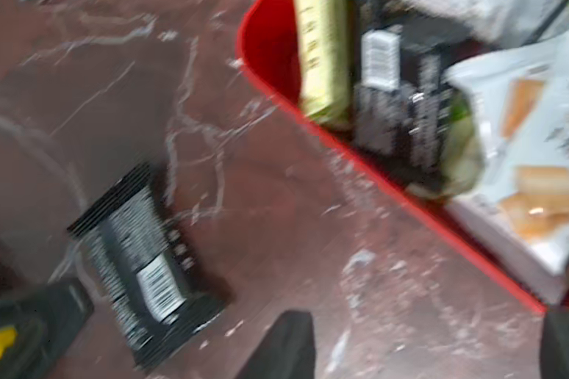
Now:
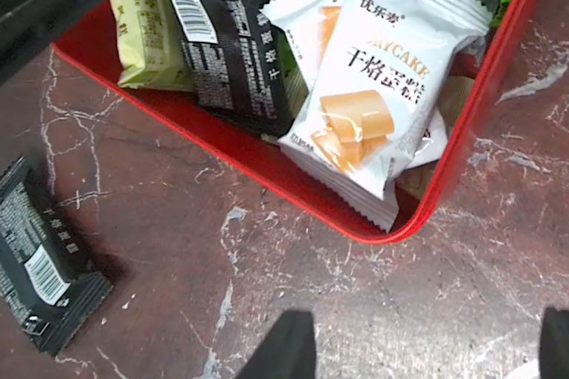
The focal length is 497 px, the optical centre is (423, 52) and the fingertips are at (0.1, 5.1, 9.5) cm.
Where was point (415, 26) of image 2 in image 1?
out of view
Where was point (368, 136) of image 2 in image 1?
[556, 212]
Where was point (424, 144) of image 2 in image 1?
out of view
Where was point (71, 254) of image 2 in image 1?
[187, 270]
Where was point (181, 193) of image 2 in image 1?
[306, 226]
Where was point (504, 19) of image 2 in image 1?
out of view
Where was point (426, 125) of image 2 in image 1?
out of view
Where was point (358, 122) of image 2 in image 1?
[549, 196]
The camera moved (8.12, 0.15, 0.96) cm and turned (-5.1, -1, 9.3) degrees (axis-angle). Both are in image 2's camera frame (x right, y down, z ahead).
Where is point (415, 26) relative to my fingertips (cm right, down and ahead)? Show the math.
Match in image 1: out of view, so can't triangulate
Estimated depth: about 17.6 cm
Right of the camera = (x - centre x) * depth / focal length = (415 - 423) * 17.6 / 497 = -0.3 cm
Down from the camera = (y - centre y) * depth / focal length = (26 - 52) * 17.6 / 497 = -0.9 cm
From the fingertips = (right, down, depth) - fingertips = (-0.3, -0.9, 17.6) - (0.1, 5.1, 9.5) = (-0.4, -6.0, 8.1) cm
Would closing now pinch that exact spot? no
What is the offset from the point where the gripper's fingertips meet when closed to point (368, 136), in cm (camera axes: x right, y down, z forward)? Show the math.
Match in image 1: (556, 212)
Lens distortion: small
With the camera's turn undone = (556, 212) rotated by (5.1, 1, -9.3) degrees = (582, 142)
Shift in x = 582 - 368 = 214 px
Pixels from centre = 582 - 423 = 159 px
Depth = (focal length * move right - pixels from centre * move ahead) / shift = (497 * 8.12 - 159 * 0.96) / 214 = (4035.64 - 152.64) / 214 = 3883 / 214 = 18.1 cm
Right of the camera: about -2.0 cm
Down from the camera: about 2.9 cm
From the fingertips = (right, down, depth) - fingertips = (-2.0, 2.9, 18.1) - (0.1, 5.1, 9.5) = (-2.1, -2.2, 8.6) cm
Would closing now pinch that exact spot? no
